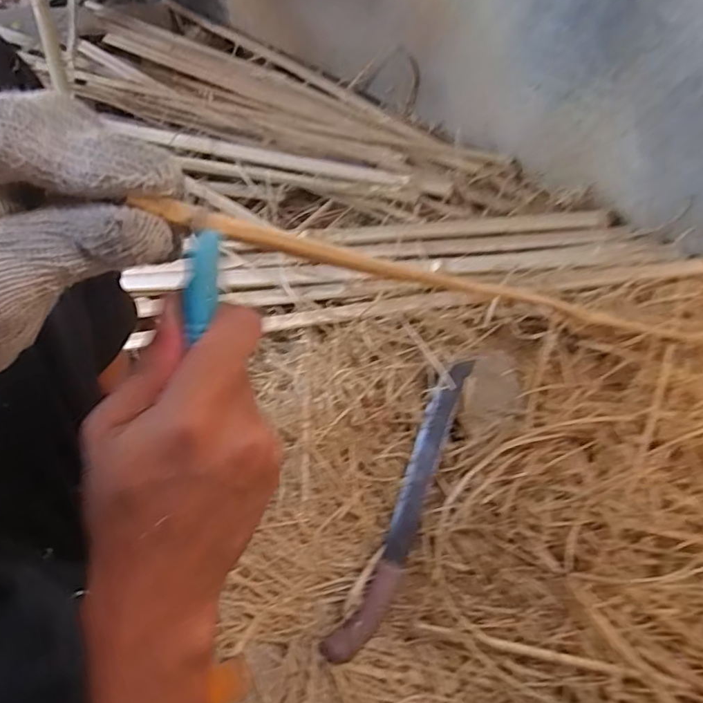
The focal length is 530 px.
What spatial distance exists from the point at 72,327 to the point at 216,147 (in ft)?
2.045

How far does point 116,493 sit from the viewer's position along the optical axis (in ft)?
0.603

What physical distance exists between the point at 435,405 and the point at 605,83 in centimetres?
46.4

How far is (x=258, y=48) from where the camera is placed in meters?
0.988

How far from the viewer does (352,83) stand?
962mm

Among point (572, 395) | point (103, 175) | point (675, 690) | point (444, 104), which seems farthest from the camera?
point (444, 104)

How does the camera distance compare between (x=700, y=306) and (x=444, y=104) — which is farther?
(x=444, y=104)

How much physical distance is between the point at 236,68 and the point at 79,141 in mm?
922

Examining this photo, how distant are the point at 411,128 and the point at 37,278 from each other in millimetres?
876

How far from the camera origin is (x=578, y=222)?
90.7 cm

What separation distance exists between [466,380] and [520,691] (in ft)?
1.225

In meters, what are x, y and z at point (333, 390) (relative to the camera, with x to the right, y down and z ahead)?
(-0.034, 0.055, 0.745)

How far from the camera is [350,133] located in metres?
0.920

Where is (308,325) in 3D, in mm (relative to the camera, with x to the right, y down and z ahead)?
(-72, -37, 789)

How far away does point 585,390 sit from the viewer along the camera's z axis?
76.1cm

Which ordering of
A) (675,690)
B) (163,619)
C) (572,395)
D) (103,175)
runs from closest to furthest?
(103,175) → (163,619) → (675,690) → (572,395)

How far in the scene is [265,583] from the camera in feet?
2.162

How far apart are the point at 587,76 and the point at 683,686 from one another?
72.3 centimetres

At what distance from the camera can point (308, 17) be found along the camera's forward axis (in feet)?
3.015

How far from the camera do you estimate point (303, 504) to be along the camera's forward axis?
0.694 meters

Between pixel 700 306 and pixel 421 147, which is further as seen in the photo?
pixel 421 147

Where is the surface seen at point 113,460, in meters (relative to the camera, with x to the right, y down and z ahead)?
(-0.090, 0.041, 0.185)

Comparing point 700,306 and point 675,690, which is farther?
point 700,306
